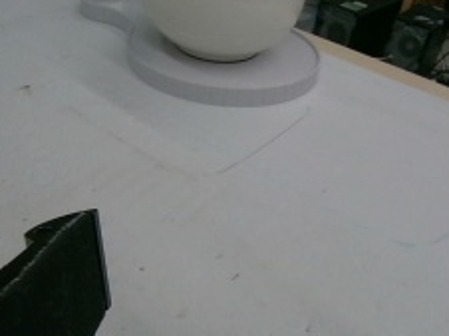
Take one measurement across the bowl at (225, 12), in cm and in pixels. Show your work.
Physical size ≈ 11.6 cm
Opposite edges: (148, 15), (299, 15)
Size in pixels = 299 - 148 = 151 px
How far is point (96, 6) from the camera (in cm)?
41.3
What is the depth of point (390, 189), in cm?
27.7
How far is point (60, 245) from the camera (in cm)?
7.6
